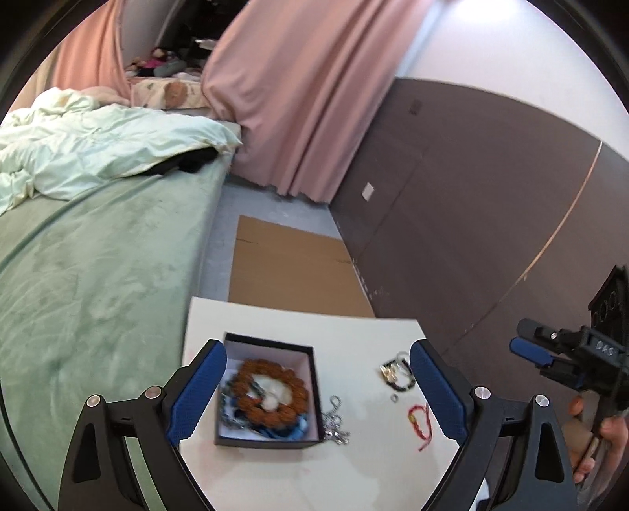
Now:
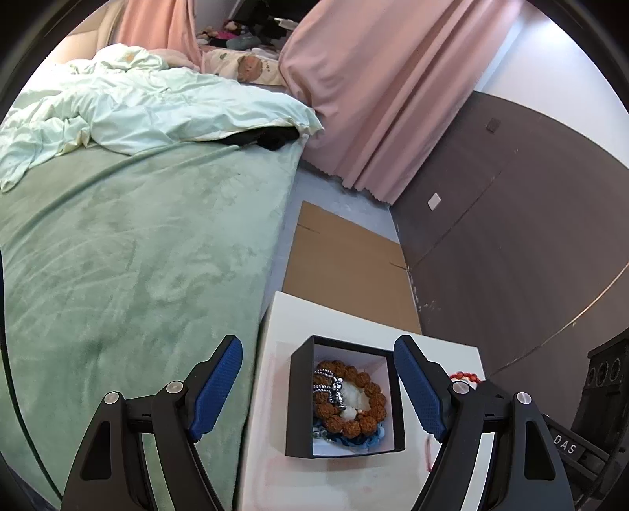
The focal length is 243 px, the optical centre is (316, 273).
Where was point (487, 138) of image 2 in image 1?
[411, 120]
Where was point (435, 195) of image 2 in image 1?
[368, 185]
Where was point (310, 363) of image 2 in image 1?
hidden
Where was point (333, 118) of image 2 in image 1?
[259, 130]
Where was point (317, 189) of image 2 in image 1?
[253, 202]
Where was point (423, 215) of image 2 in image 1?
[359, 207]
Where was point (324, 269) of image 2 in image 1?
[267, 277]
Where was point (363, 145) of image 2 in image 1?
[291, 151]
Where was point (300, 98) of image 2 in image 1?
[224, 115]
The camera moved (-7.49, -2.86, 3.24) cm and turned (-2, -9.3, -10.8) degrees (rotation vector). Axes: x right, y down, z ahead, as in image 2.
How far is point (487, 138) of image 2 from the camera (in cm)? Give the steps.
Match in image 1: (411, 120)
Lens distortion: too large to triangulate
Estimated depth: about 90.9 cm
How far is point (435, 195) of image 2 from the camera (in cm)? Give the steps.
Match in image 1: (368, 185)
Lens distortion: too large to triangulate
Estimated depth: about 126.8 cm
